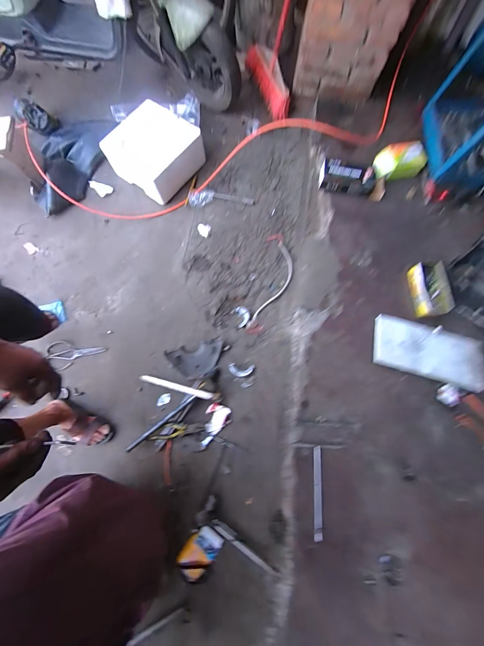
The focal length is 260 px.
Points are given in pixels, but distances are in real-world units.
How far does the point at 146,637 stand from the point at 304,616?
1.519ft

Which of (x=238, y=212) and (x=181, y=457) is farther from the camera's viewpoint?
(x=238, y=212)

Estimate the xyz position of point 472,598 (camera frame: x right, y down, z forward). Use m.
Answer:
(0.703, 0.839, 0.790)

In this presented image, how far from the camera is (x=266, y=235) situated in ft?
3.656

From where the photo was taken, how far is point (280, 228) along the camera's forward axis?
1.112 meters

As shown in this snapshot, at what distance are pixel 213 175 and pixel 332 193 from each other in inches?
19.81

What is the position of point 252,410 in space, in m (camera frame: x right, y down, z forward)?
(0.035, 0.299, 0.894)

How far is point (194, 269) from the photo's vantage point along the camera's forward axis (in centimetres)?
107.5

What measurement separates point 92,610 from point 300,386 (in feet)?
2.352

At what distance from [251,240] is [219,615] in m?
1.269

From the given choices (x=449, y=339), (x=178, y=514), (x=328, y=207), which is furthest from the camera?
(x=328, y=207)

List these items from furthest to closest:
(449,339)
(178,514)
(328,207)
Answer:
(328,207), (449,339), (178,514)

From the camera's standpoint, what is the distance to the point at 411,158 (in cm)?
106.4

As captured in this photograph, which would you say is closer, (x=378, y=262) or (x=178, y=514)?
(x=178, y=514)

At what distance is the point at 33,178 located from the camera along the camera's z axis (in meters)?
1.147

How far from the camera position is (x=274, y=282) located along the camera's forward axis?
1.040 m

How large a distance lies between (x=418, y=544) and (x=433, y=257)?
986 mm

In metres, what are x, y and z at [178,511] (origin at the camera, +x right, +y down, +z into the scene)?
(-0.200, 0.596, 0.823)

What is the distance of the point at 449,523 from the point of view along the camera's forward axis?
81.5 cm

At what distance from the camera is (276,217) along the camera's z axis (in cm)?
111.8

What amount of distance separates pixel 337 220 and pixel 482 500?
1.077 meters

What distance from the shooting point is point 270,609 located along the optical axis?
0.758 meters

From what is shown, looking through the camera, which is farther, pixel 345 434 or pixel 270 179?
pixel 270 179
